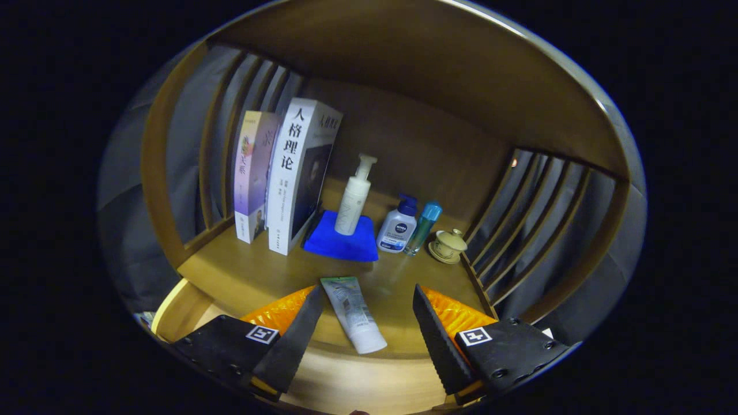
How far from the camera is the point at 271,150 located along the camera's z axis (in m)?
0.240

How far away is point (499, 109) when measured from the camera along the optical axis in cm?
20.3

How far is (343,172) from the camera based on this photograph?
418 mm

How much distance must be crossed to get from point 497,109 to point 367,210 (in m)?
0.380

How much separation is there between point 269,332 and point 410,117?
44.0 centimetres

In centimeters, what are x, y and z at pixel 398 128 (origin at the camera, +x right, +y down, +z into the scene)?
(5.5, -21.4, 36.4)

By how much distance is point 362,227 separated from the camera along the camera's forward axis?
0.407m

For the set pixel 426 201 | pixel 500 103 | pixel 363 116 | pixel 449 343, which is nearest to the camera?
pixel 449 343

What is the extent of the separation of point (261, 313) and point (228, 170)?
26.9 cm

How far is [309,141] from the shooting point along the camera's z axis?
21.8 centimetres

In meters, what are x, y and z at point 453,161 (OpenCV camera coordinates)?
(0.184, -0.142, 0.389)

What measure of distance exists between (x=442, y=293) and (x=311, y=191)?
0.323 meters

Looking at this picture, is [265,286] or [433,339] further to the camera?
[265,286]

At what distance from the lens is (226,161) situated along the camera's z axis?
219 millimetres

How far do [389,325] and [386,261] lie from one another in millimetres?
154

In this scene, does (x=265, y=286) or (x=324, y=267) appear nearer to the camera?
(x=265, y=286)

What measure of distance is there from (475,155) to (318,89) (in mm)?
404

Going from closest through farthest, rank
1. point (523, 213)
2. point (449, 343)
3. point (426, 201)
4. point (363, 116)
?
point (449, 343) → point (523, 213) → point (363, 116) → point (426, 201)

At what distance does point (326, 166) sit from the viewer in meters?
0.359

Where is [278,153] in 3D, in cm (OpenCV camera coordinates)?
(-12.1, -9.0, 20.7)

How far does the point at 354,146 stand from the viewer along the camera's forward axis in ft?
1.275

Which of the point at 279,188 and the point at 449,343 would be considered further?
the point at 279,188

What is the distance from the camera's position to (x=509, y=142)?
0.335m
